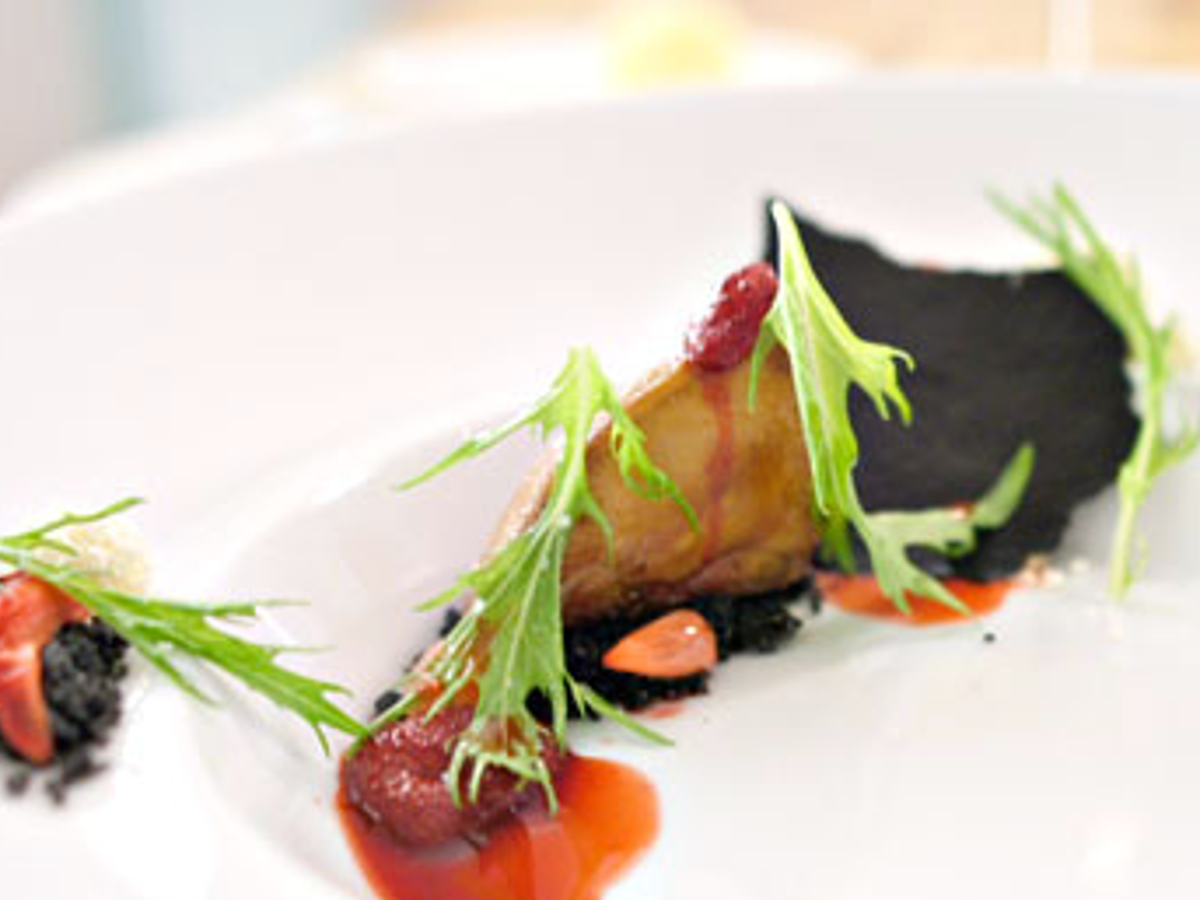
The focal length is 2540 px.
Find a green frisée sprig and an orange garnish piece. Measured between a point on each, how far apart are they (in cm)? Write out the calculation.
Green frisée sprig: at (530, 593), depth ≈ 27.4 cm
Orange garnish piece: at (666, 646), depth ≈ 30.0 cm
Gap across the image ≈ 1.6 cm
Depth gap = 30.0 - 27.4 = 2.6 cm
Distance = √(gap across the image² + depth gap²) = √(1.6² + 2.6²) = 3.1 cm
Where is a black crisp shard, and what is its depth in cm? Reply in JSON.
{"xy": [981, 390], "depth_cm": 33.0}
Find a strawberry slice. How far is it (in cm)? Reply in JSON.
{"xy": [15, 660], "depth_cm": 25.9}
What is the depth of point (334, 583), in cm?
30.0
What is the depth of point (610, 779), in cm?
28.4
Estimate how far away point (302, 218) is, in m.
0.344
